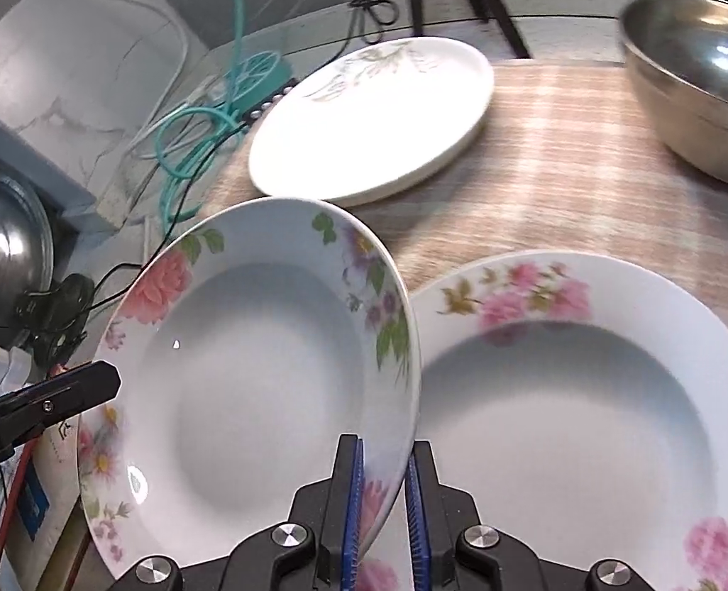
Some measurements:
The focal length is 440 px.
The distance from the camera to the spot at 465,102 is 0.27 m.
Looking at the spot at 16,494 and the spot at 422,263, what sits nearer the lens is the spot at 422,263.
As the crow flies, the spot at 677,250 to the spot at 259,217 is 0.20 m.
